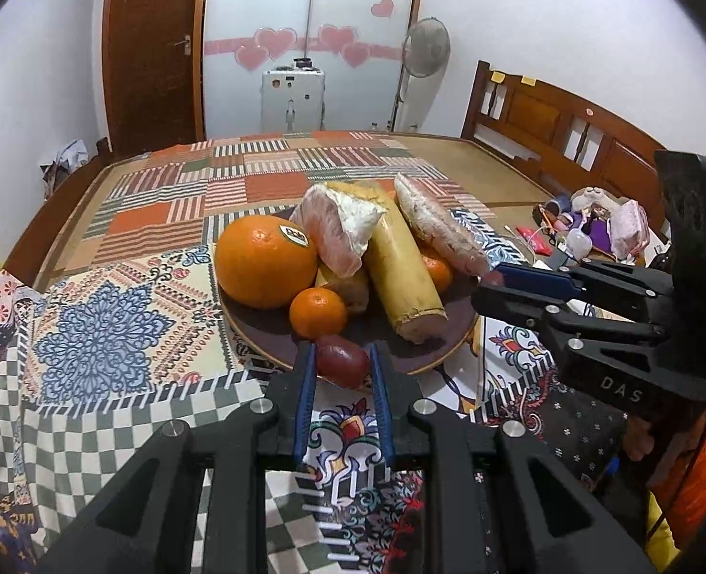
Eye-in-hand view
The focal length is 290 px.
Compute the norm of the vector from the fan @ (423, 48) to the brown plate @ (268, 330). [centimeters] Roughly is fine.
Around 183 centimeters.

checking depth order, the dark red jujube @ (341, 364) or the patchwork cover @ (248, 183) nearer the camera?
The dark red jujube.

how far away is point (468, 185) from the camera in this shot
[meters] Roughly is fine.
Around 0.94 meters.

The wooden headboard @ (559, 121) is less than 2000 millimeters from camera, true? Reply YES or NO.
YES.

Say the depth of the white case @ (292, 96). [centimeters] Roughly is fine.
Around 138 centimeters.

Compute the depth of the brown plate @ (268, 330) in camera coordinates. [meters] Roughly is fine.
Around 0.17 meters.

